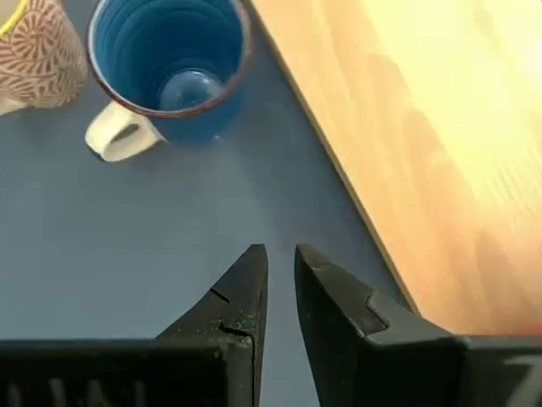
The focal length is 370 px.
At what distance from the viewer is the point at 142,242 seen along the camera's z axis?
273 millimetres

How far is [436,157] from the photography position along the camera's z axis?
0.25 m

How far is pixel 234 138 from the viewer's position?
0.947 feet

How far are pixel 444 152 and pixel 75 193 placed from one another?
0.27 m

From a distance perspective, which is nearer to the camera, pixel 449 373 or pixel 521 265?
pixel 449 373

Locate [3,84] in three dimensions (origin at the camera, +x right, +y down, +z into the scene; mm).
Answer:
(-163, -73, 215)

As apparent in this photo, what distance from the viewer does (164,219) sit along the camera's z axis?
10.87 inches

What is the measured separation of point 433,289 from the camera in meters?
0.24

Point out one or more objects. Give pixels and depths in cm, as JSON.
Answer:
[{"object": "wooden board", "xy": [459, 147], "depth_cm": 25.6}]

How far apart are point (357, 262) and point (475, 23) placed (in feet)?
0.64

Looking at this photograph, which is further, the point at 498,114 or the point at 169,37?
the point at 498,114

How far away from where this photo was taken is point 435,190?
0.825 feet

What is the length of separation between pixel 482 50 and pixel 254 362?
285 mm

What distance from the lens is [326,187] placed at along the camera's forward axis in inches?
11.49

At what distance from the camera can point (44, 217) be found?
267 mm

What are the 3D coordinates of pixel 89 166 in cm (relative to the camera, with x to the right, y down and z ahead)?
(-13.9, -2.8, 27.5)

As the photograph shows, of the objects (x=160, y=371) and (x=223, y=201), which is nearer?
(x=160, y=371)

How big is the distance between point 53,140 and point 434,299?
0.974ft
